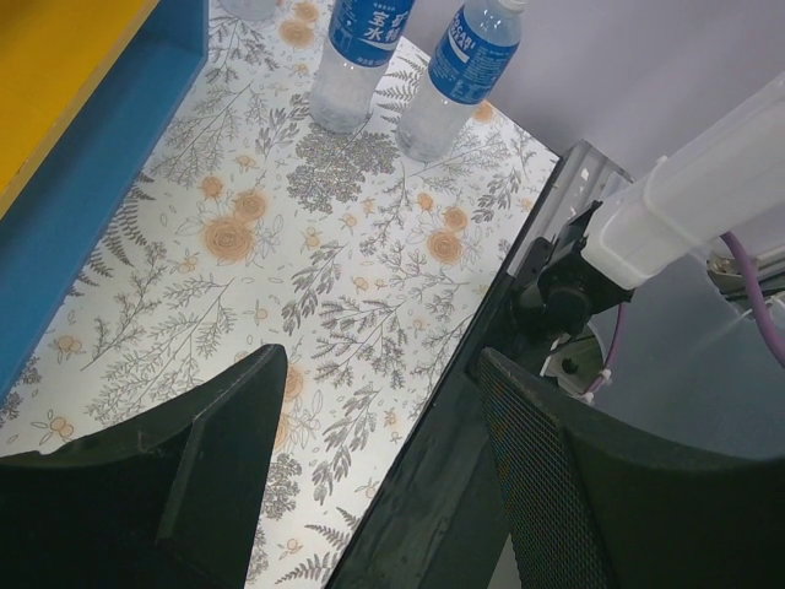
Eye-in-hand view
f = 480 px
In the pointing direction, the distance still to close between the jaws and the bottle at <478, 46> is 0.35 m.
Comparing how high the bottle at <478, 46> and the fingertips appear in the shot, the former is higher.
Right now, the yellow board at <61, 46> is 0.30 m from the gripper tips.
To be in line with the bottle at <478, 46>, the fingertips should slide 0.08 m to the right.
